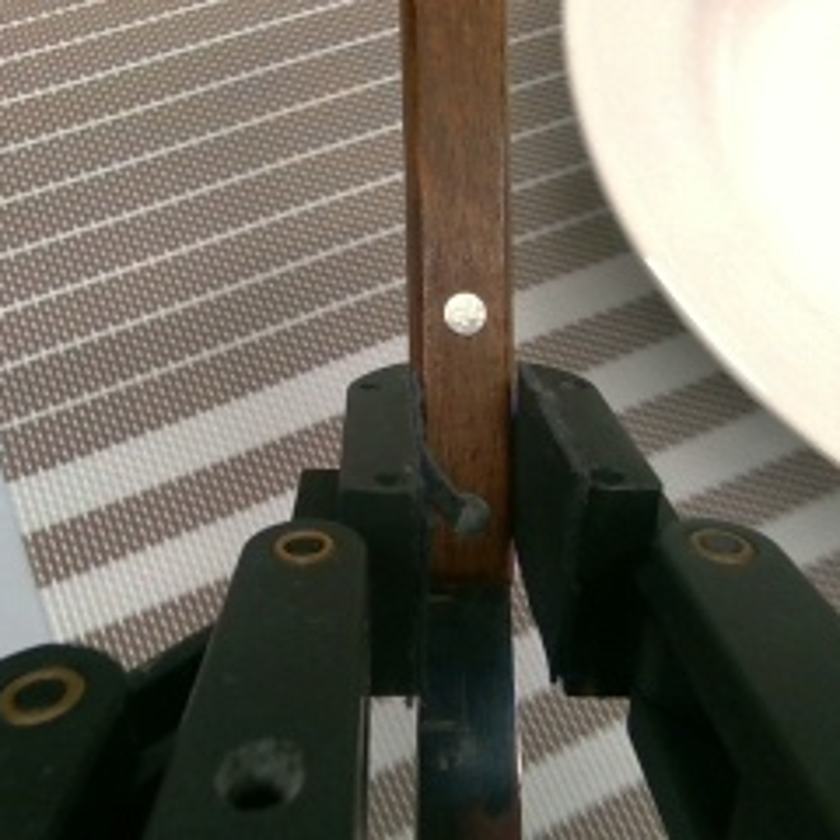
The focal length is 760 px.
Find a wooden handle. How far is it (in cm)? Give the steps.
Pixel: (456, 141)
Opposite edges: (410, 292), (508, 291)
Span in pixels = √((508 − 410)² + (292 − 291)²) = 98 px
Physical span ≈ 1.2 cm
Depth = focal length × physical span / span in pixels = 760 × 1.2 / 98 = 9.3 cm
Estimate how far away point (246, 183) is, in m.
0.177
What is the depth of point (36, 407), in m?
0.160
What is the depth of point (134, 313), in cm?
16.7
